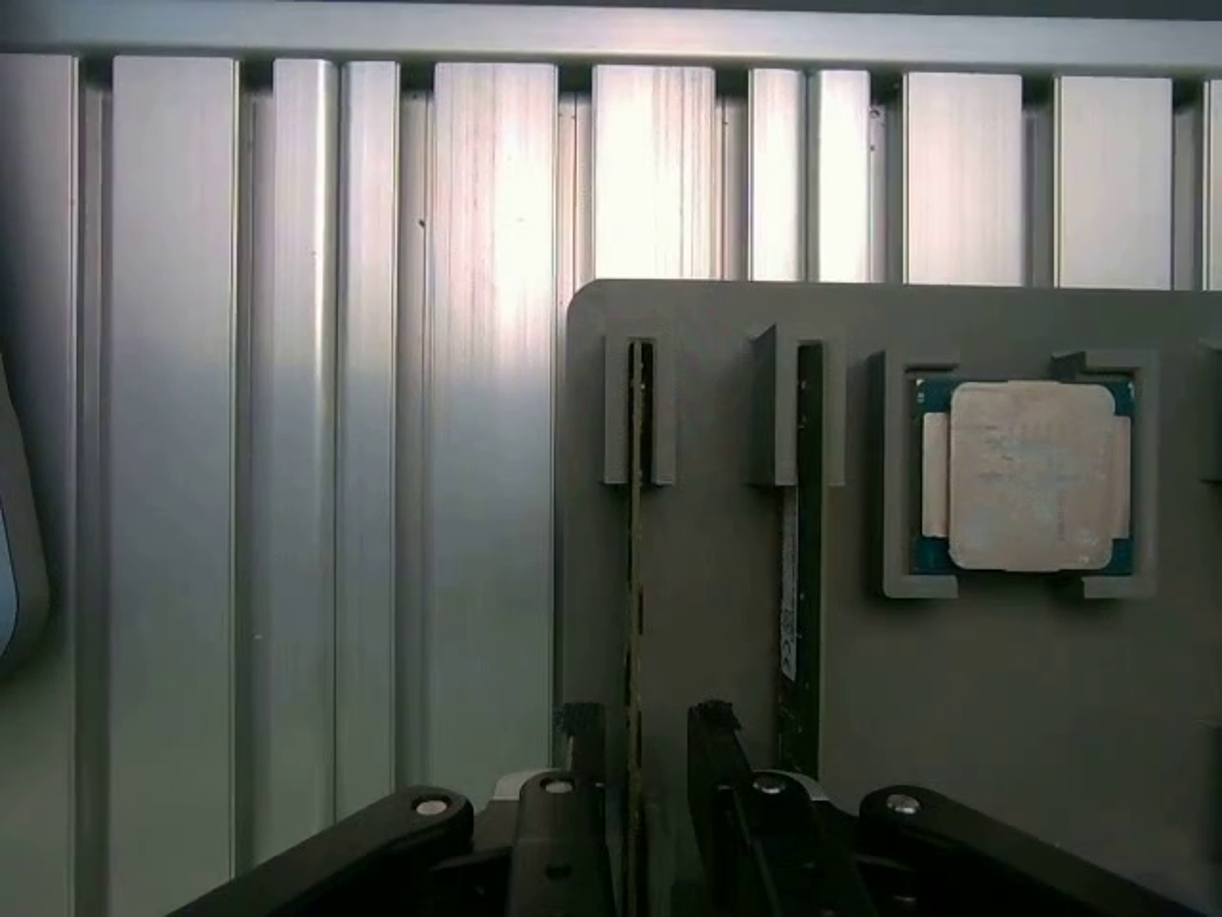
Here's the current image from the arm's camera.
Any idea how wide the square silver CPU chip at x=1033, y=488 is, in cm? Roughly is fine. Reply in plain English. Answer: Width-wise, the square silver CPU chip at x=1033, y=488 comes in at 4 centimeters.
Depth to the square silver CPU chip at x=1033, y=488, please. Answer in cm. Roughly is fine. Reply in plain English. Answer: Looking through the camera, the square silver CPU chip at x=1033, y=488 is about 17 centimeters away.
